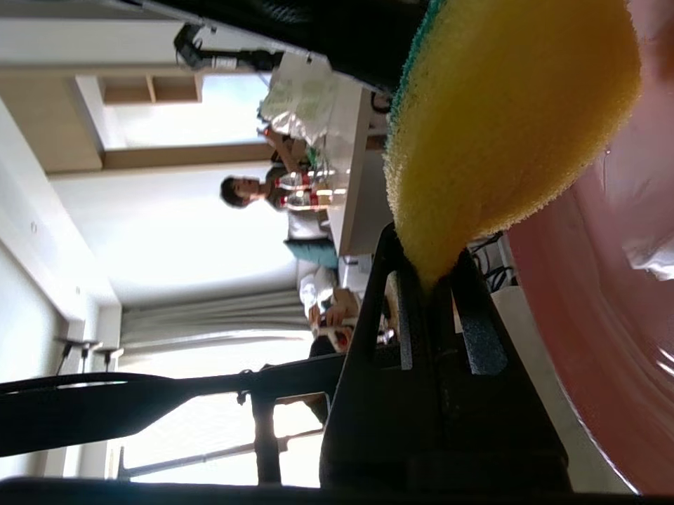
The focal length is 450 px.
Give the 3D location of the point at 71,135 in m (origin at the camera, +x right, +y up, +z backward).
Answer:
(-1.939, 0.858, -3.450)

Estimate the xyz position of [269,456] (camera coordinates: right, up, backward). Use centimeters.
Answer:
(-3.3, -10.1, -22.6)

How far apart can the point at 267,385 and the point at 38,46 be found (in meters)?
3.545

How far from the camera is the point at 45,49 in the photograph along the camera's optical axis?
2973mm

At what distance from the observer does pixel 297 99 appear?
1554 millimetres

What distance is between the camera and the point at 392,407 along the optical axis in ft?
0.248

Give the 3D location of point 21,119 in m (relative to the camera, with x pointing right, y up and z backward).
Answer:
(-2.186, 0.926, -3.298)

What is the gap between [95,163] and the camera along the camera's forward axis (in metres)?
3.664

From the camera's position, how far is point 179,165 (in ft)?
12.499

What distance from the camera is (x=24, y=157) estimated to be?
341.8 centimetres

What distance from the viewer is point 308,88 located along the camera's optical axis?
1.560m

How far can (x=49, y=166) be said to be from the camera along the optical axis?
361.4 centimetres

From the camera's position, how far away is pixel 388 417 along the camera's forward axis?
0.241 feet

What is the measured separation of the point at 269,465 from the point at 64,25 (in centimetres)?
345.3
